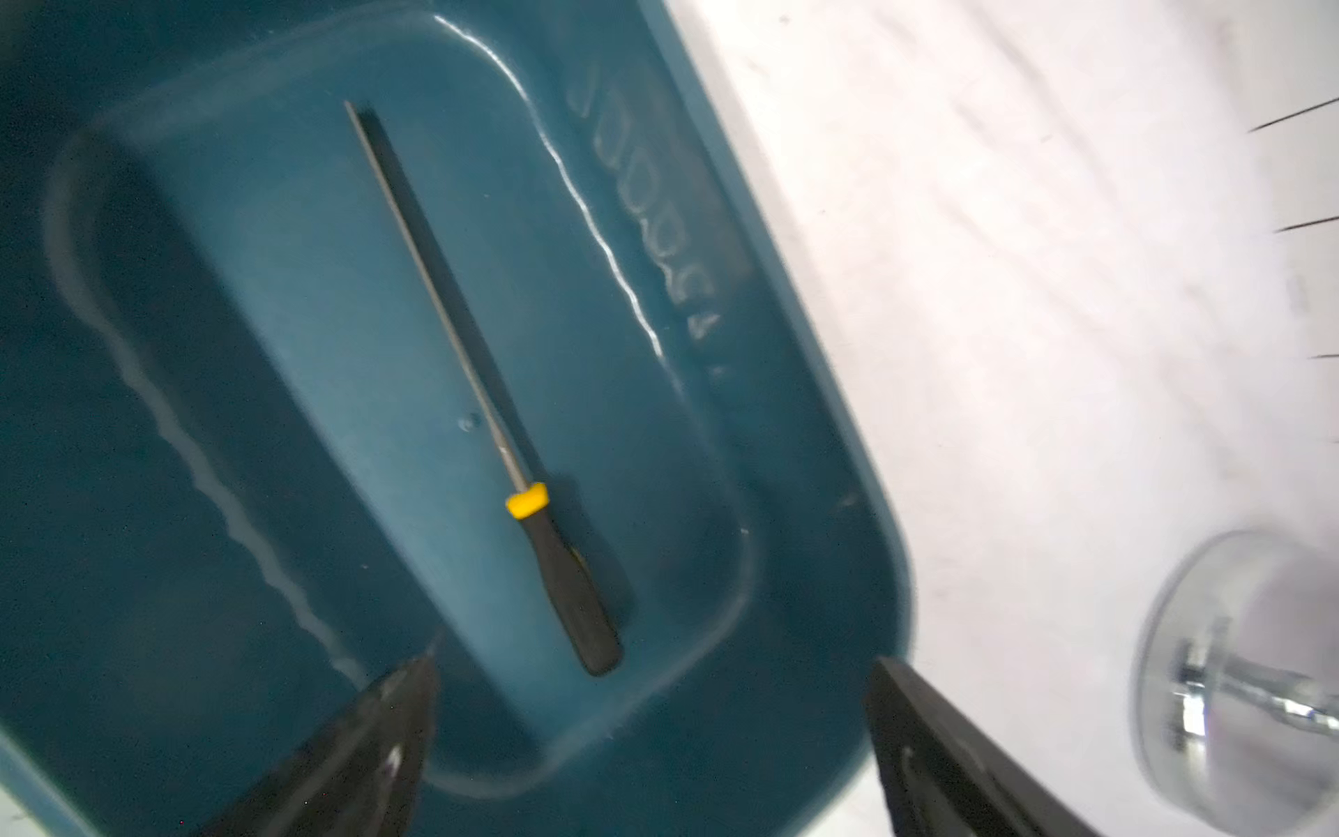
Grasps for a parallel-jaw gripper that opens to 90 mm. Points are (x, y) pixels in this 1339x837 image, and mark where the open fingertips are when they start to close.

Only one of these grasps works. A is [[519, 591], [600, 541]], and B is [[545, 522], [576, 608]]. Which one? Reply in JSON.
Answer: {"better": "A", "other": "too_narrow"}

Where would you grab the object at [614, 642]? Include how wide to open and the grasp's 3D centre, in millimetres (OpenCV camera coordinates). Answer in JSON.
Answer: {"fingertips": [[503, 587], [606, 526]], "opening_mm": 37, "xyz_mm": [-32, 42, 154]}

